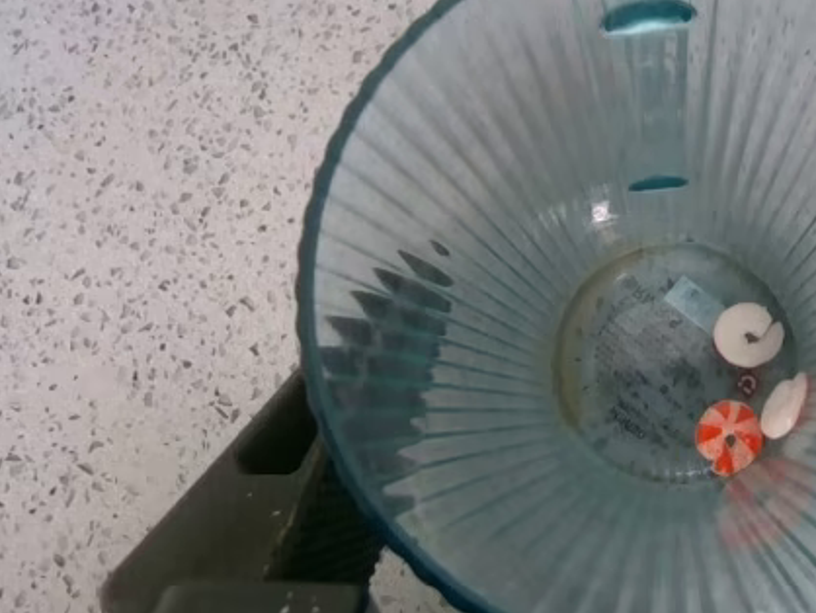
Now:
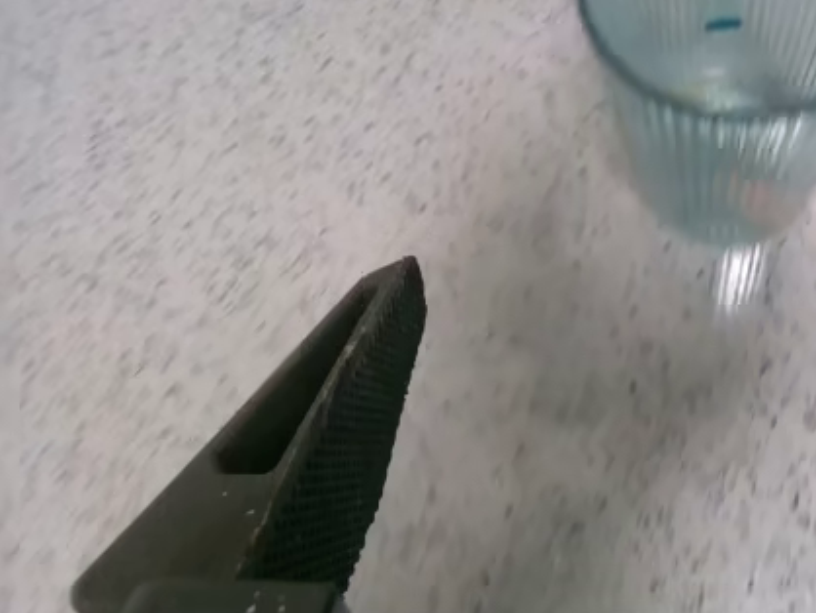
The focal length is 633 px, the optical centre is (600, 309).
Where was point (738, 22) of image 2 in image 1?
[684, 182]
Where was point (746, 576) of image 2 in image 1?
out of view
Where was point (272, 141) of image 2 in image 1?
[33, 303]
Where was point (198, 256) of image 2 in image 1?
out of view
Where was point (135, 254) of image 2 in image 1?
out of view
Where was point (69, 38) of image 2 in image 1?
out of view
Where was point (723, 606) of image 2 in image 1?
out of view
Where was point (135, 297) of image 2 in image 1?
out of view
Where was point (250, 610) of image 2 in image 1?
on the gripper
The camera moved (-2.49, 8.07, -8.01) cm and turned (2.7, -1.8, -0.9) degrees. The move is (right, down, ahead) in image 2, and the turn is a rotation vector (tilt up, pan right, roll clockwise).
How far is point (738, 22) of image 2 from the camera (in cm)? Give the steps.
Match in image 1: (684, 182)
Lens distortion: small
Without the rotation = (684, 182) rotated by (-2.7, 1.8, 0.9) degrees = (705, 214)
Parallax in y = 214 - 22 = 192 px
Pixels from centre = 214 - 309 = -95 px
Depth = (focal length * move down - pixels from centre * move ahead) / parallax = (633 * 8.07 - (-95) * (-8.01)) / 192 = (5108.31 - 760.95) / 192 = 4347.36 / 192 = 22.6 cm
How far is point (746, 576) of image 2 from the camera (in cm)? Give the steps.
Match in image 1: out of view, so can't triangulate
Estimated depth: about 21.5 cm
